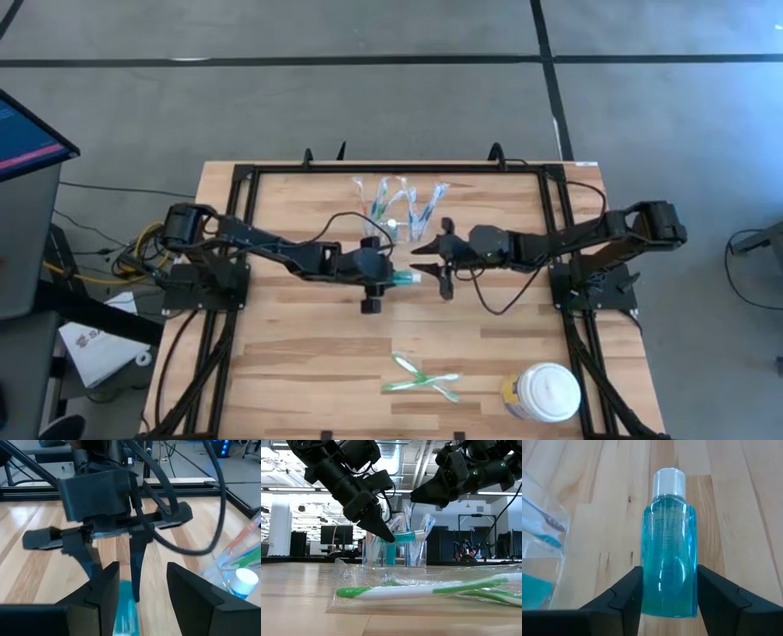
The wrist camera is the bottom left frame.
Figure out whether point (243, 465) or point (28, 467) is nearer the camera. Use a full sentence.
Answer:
Looking at point (28, 467) and point (243, 465), the camera sits closer to point (28, 467).
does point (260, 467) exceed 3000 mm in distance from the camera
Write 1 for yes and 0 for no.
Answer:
1
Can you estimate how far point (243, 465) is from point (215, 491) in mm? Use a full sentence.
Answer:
Between point (215, 491) and point (243, 465), the distance is 4175 mm.
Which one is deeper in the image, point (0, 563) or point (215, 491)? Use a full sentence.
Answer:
For point (215, 491) versus point (0, 563), the deeper object is point (215, 491).
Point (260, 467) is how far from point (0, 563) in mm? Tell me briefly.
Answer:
Straight-line distance, point (0, 563) to point (260, 467): 4748 mm.
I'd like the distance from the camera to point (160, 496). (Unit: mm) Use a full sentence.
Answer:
From where the picture was taken, point (160, 496) is about 573 mm away.
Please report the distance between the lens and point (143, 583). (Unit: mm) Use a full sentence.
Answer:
Looking through the camera, point (143, 583) is about 303 mm away.
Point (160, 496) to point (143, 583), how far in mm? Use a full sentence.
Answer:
The direct distance between point (160, 496) and point (143, 583) works out to 351 mm.
